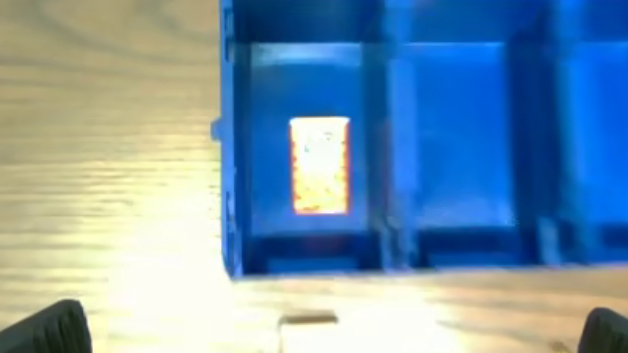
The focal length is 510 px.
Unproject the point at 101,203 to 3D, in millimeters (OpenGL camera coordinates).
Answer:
(-145, -18, -351)

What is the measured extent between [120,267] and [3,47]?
17.6 centimetres

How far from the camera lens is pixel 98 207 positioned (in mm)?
351

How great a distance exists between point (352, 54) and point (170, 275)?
0.20m

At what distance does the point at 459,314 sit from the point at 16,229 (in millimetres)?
306

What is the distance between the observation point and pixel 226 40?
279mm

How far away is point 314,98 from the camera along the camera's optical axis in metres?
0.36

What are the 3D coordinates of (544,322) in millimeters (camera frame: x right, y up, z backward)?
(160, -101, -354)

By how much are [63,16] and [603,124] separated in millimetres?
397

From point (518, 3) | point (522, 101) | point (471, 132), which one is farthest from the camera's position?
point (471, 132)

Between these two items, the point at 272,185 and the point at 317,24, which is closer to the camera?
the point at 317,24

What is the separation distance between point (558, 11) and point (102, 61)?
30.2 centimetres

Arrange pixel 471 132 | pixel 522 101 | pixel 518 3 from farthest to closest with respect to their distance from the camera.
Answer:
pixel 471 132, pixel 522 101, pixel 518 3

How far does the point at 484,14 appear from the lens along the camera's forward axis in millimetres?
319

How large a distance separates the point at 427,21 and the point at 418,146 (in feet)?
0.28

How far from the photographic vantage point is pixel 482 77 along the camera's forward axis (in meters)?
0.36

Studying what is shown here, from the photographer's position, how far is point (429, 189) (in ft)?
1.17

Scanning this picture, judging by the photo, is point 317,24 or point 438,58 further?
point 438,58

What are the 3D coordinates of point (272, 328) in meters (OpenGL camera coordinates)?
(-0.028, -0.102, -0.349)

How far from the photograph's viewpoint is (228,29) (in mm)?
280

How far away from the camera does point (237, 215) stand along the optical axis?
293 mm

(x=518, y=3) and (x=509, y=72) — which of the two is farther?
(x=509, y=72)

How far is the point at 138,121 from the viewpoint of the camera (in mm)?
356
